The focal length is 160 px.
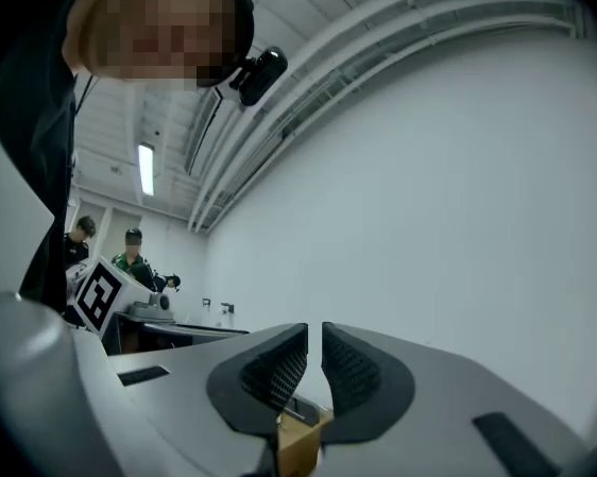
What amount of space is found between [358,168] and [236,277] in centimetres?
158.4

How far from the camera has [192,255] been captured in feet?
10.811

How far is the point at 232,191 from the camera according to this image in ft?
7.650

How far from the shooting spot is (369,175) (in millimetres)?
752

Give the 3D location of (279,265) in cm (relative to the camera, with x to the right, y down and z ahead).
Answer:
(-13.4, 19.0, 114.1)

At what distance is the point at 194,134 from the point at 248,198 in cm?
99.6

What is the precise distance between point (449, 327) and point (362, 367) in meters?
0.586

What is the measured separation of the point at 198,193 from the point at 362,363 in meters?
3.428

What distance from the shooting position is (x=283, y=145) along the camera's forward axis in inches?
56.55

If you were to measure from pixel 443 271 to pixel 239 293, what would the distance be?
1.649m

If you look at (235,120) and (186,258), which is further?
(186,258)

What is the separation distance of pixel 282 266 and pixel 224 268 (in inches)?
54.28

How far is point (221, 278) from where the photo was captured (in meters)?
2.128

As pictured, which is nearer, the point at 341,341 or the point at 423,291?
the point at 341,341

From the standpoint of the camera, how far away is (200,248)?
344.1cm

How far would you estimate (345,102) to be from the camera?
3.527 feet

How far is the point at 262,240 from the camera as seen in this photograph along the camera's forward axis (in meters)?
1.433

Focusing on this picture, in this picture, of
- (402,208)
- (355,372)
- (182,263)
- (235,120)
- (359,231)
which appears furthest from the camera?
(182,263)

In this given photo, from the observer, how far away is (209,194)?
2.443 metres

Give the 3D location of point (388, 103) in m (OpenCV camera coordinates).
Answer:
(0.541, -0.859, 0.749)

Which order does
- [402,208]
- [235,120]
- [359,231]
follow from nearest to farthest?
1. [402,208]
2. [359,231]
3. [235,120]

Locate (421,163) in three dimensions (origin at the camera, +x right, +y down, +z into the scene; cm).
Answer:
(52.7, -33.7, 55.2)

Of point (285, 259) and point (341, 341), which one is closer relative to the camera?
point (341, 341)
